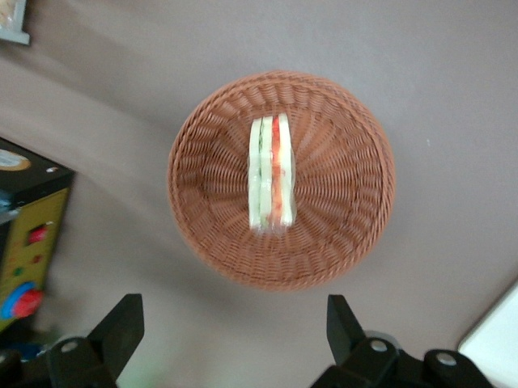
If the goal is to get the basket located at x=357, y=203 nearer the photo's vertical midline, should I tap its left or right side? Right.
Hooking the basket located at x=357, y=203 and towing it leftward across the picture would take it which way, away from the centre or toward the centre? Toward the centre.
